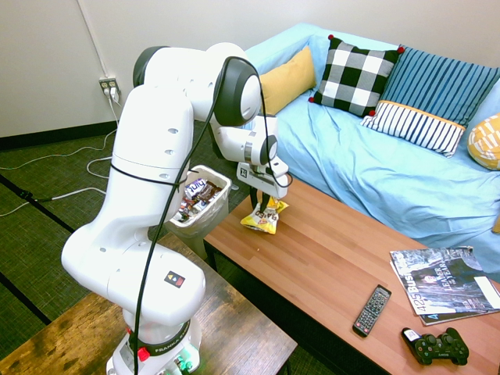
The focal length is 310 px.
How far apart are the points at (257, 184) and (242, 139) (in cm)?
22.1
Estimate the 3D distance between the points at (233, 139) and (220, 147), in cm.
4.4
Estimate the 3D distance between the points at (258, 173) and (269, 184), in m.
0.052
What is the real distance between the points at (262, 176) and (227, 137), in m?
0.205
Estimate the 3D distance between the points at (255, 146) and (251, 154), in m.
0.024
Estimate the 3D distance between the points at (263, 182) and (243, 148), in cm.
19.0
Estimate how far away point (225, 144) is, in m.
0.869
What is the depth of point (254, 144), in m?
0.854
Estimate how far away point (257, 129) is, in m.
0.884
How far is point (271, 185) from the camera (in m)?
0.995
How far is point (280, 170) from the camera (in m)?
0.959
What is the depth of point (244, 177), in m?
1.075
